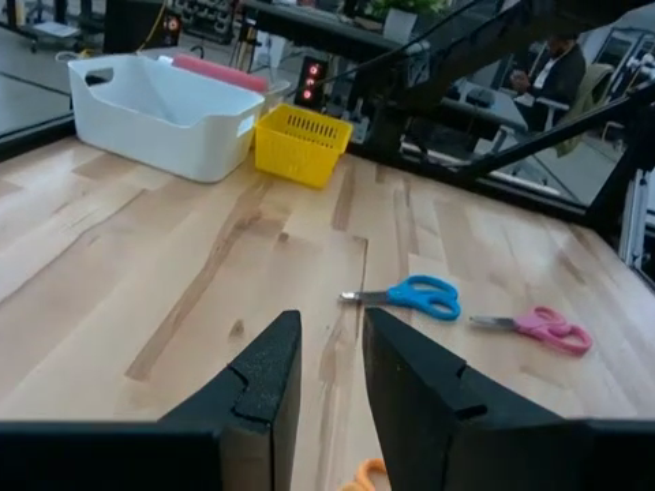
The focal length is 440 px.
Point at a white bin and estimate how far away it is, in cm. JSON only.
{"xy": [156, 128], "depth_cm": 46.4}
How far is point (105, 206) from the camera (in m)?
0.402
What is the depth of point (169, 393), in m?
0.252
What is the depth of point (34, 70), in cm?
328.7
